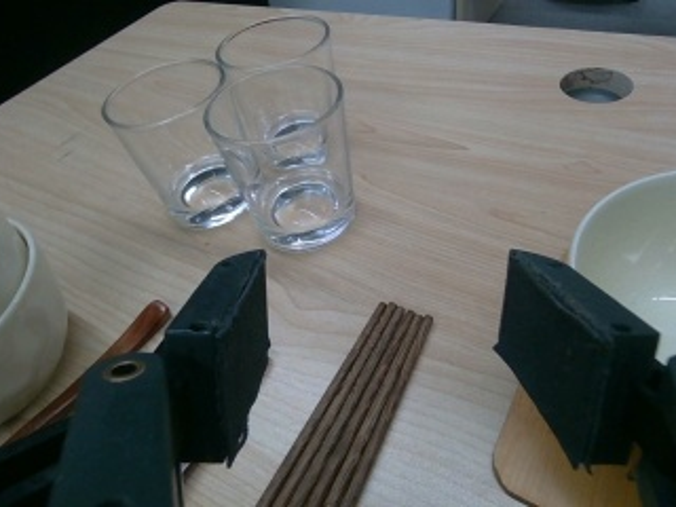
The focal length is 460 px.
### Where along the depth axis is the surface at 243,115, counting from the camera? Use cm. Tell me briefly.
The estimated depth of the surface at 243,115 from the camera is 26.5 centimeters.

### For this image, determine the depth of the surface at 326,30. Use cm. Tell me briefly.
The surface at 326,30 lies at roughly 28.0 centimeters from the camera.

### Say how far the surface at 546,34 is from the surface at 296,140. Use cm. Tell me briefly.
A string stretched from the surface at 546,34 to the surface at 296,140 would measure 30.4 centimeters.

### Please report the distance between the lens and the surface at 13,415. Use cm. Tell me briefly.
The surface at 13,415 has a depth from the camera of 22.6 centimeters.

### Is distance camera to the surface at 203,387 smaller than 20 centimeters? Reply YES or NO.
YES

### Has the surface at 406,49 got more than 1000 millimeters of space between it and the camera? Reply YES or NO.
NO

